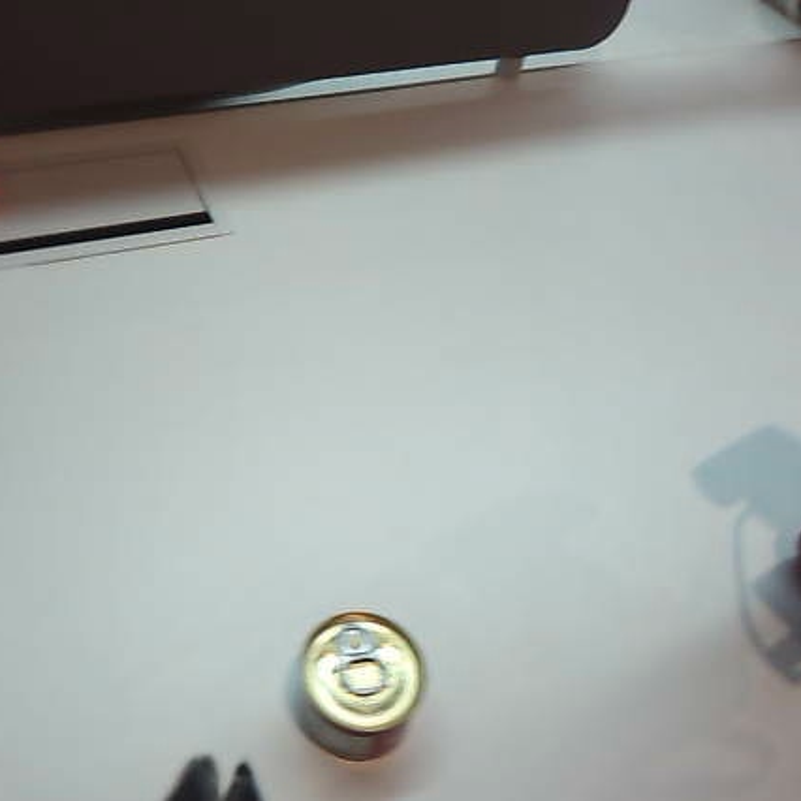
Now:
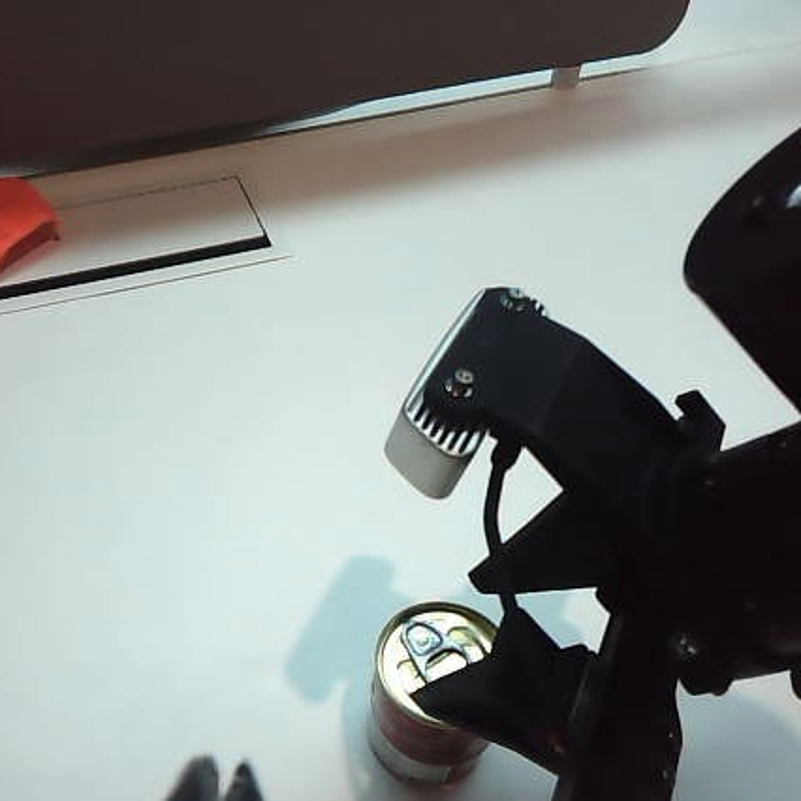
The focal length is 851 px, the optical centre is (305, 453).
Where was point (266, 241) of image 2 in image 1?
[206, 217]
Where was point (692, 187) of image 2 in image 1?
[626, 182]
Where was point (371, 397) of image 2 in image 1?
[310, 378]
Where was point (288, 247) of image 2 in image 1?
[229, 224]
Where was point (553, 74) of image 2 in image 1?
[497, 64]
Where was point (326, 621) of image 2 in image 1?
[261, 600]
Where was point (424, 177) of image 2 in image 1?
[367, 160]
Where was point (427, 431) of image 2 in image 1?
moved
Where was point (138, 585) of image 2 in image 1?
[70, 562]
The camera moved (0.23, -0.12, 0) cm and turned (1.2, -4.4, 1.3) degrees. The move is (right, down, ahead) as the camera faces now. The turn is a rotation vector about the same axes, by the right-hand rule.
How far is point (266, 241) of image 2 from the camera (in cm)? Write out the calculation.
Same point in image 1: (206, 217)
Lens distortion: small
Corrected for the turn = (206, 217) rotated by (-1.2, 4.4, -1.3) degrees = (267, 239)
Shift in y = 239 - 241 = -2 px, too small to triangulate
Estimated depth ~ 62.6 cm
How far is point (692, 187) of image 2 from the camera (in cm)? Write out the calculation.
Same point in image 1: (626, 182)
Lens distortion: small
Corrected for the turn = (626, 182) rotated by (-1.2, 4.4, -1.3) degrees = (694, 185)
Shift in x = 694 - 692 = 2 px, too small to triangulate
Estimated depth ~ 66.8 cm
